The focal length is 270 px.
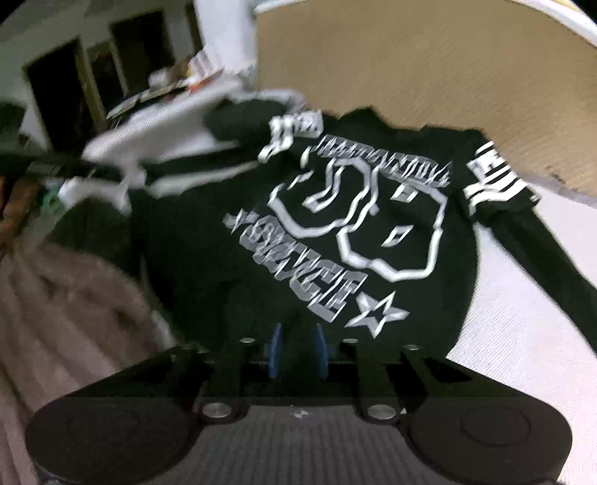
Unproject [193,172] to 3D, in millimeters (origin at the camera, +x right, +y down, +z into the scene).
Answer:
(-221, -202, 581)

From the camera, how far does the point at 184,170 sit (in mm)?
602

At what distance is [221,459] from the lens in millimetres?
40

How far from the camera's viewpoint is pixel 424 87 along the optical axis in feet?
1.481

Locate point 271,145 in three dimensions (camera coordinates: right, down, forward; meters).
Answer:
(-0.043, -0.258, 0.580)

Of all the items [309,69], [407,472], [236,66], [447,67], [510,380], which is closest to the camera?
[407,472]

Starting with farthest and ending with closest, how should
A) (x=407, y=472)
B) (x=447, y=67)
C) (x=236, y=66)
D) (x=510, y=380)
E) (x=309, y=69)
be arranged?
(x=236, y=66), (x=309, y=69), (x=447, y=67), (x=510, y=380), (x=407, y=472)

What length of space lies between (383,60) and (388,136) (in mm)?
194

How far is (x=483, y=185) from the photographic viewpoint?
0.342 meters

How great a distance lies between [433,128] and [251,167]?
0.377m

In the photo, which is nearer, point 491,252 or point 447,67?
point 491,252

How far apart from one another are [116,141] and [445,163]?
742 millimetres

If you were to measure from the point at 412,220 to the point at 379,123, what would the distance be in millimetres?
340

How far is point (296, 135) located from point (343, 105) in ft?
0.555

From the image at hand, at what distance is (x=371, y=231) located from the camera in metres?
0.327

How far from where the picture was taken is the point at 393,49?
44.9cm

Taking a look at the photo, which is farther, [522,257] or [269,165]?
[269,165]

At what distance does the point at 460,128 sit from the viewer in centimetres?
43.9

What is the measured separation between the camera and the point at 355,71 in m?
0.544

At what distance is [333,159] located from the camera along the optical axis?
47.8cm

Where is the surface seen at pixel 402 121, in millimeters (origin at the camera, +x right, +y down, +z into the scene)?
(244, -310, 526)

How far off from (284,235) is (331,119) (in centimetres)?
39.0

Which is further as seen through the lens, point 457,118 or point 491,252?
point 457,118
